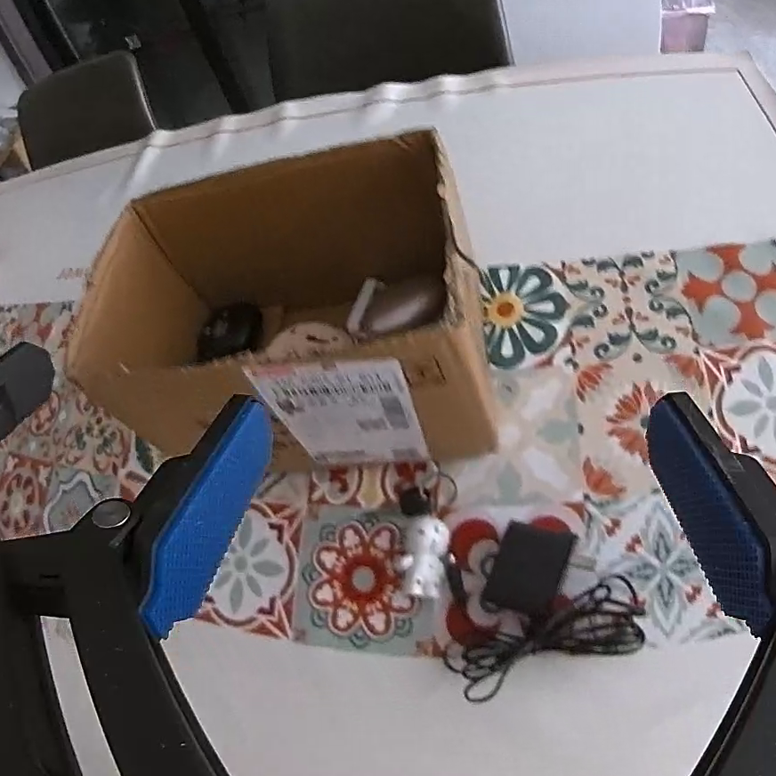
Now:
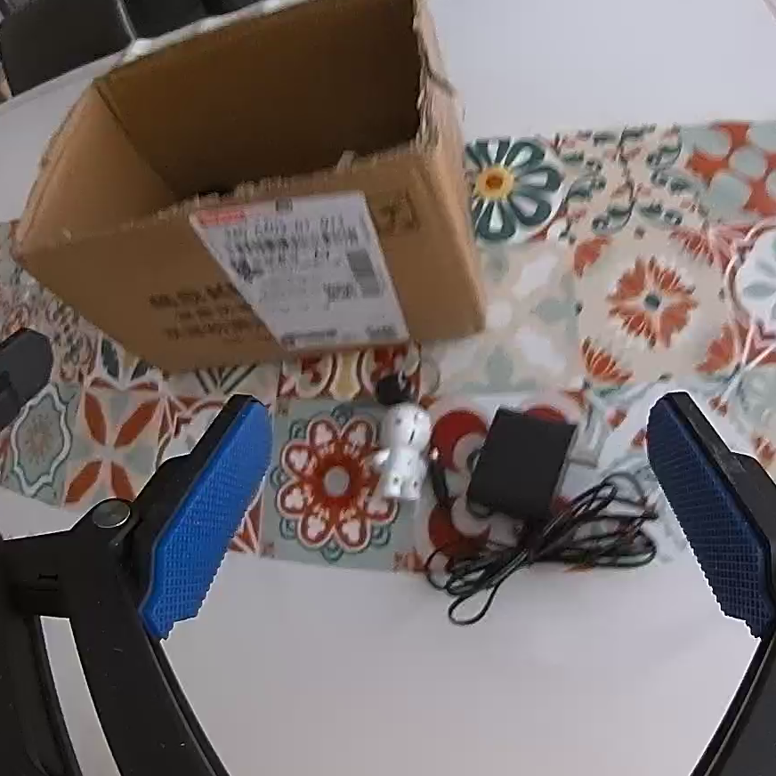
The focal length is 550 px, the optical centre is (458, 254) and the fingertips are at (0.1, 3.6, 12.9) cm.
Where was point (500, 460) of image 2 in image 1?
[509, 564]
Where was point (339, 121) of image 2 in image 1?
[364, 250]
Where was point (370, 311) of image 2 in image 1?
[397, 438]
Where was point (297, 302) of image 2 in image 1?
[332, 430]
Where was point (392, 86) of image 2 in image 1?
[415, 225]
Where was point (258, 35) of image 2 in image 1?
[291, 175]
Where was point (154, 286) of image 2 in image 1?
[202, 413]
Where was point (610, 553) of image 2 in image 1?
[605, 642]
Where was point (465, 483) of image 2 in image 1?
[480, 584]
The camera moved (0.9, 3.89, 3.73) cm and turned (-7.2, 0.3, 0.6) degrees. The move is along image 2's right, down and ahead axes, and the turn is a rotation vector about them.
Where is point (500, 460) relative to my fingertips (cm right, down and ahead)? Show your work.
Same point in image 1: (509, 564)
Lens distortion: too large to triangulate
Depth by eye ≈ 25.3 cm
Right of the camera ≈ 2.0 cm
Down from the camera ≈ 10.0 cm
From the fingertips = (right, down, depth) - fingertips = (2.0, 10.0, 25.3) - (0.1, 3.6, 12.9) = (1.9, 6.4, 12.4) cm
Is that point where the fingertips would close? no
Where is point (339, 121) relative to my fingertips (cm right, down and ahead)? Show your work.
Same point in image 1: (364, 250)
Lens distortion: too large to triangulate
Depth by eye ≈ 35.3 cm
Right of the camera ≈ -7.9 cm
Down from the camera ≈ -8.9 cm
From the fingertips = (right, down, depth) - fingertips = (-7.9, -8.9, 35.3) - (0.1, 3.6, 12.9) = (-8.0, -12.5, 22.4) cm
Is that point where the fingertips would close? no
